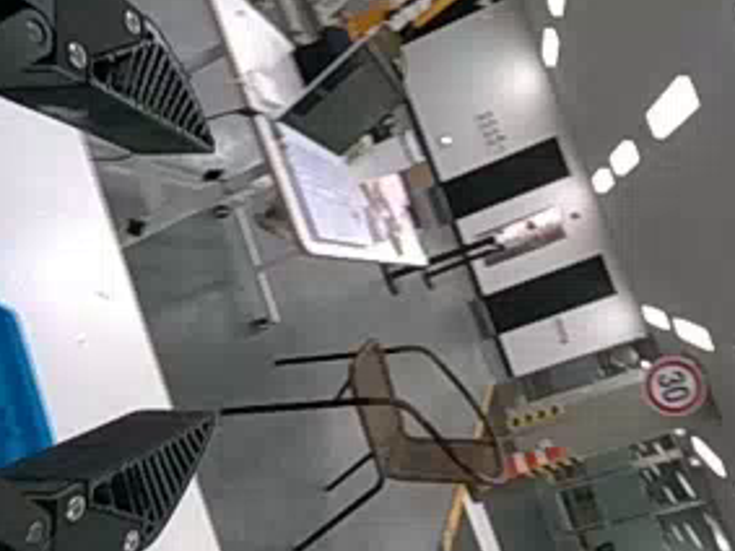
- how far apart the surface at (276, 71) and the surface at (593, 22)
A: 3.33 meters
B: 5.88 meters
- B
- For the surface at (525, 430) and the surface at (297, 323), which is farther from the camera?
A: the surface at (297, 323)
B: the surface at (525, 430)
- B
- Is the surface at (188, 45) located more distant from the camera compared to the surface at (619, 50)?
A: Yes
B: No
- B
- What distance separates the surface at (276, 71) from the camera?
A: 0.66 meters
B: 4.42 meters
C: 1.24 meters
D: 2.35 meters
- C
